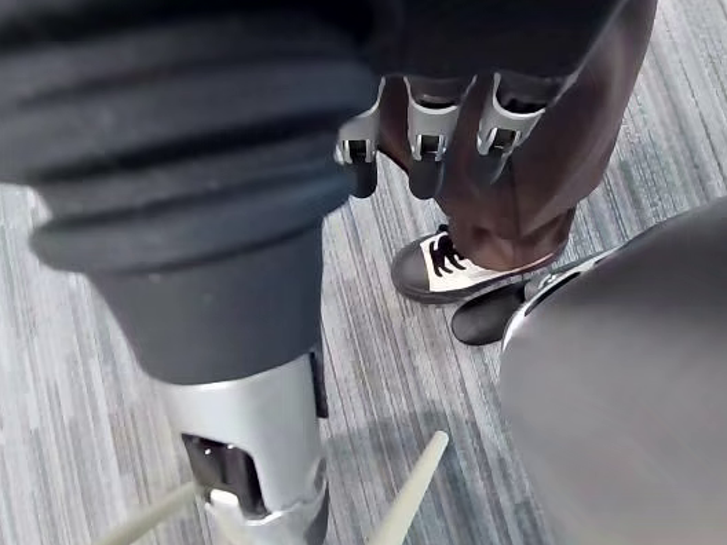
Depth of point x=397, y=274 from the viewer?
Options: 56.1 cm | 86.6 cm
56.1 cm
Is point x=645, y=108 at less than 100 cm from the camera?
Options: Yes | No
Yes
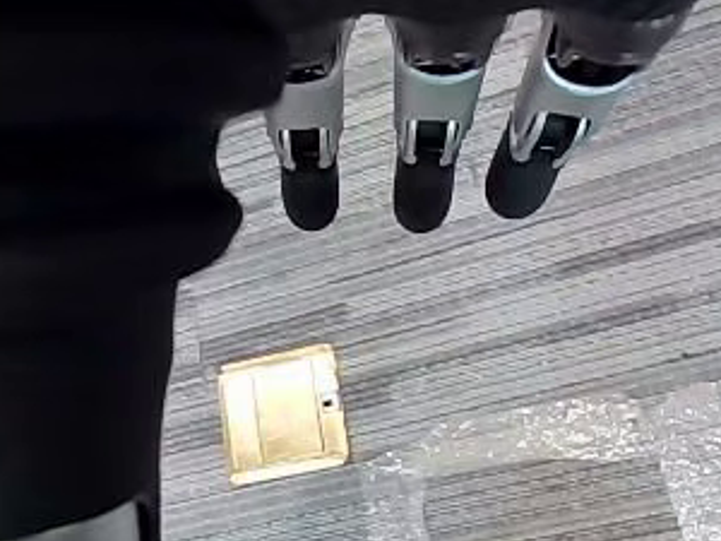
Depth of point x=614, y=66 from the viewer?
Options: 44.4 cm | 12.4 cm | 18.9 cm | 29.0 cm
12.4 cm
Is point x=551, y=256 at less than 100 cm from the camera?
Options: Yes | No
Yes
